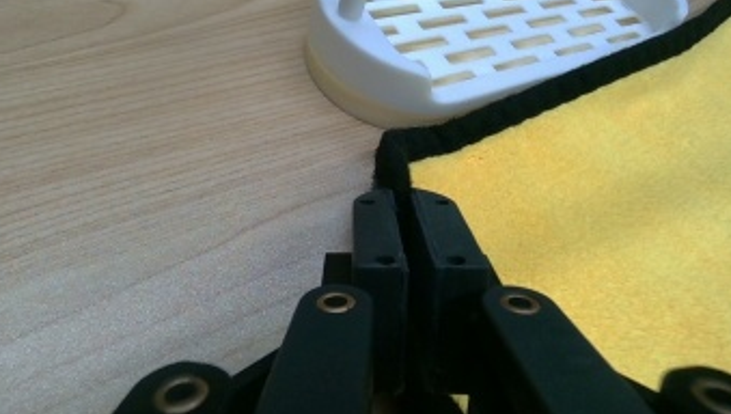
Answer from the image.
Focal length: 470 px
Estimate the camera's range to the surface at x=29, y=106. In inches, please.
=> 5.0 in from the camera.
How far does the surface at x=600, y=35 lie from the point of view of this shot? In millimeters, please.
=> It's 194 mm away.
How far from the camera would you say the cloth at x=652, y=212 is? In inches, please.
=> Its depth is about 5.7 in.
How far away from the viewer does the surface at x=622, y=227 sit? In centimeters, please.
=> 13.4 cm, roughly.
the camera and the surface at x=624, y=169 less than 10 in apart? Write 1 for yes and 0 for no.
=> 1
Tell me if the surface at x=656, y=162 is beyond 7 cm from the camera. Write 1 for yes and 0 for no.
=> 1
